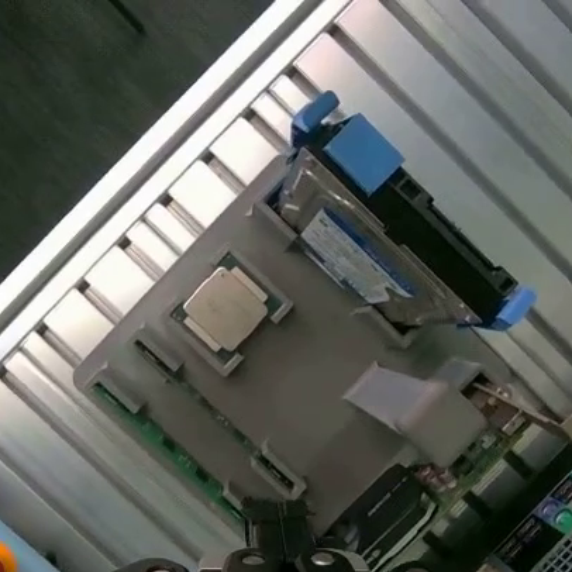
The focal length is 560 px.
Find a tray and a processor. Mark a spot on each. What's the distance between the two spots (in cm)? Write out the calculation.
Tray: pixel (297, 409), depth ≈ 37.0 cm
Processor: pixel (223, 306), depth ≈ 35.2 cm
Gap across the image ≈ 8.3 cm
Depth gap = 37.0 - 35.2 = 1.8 cm
Straight-line distance = sqrt(gap across the image^2 + depth gap^2) = sqrt(8.3^2 + 1.8^2) = 8.5 cm
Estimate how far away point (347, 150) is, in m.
0.21
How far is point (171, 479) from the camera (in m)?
0.38
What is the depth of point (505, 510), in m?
0.37
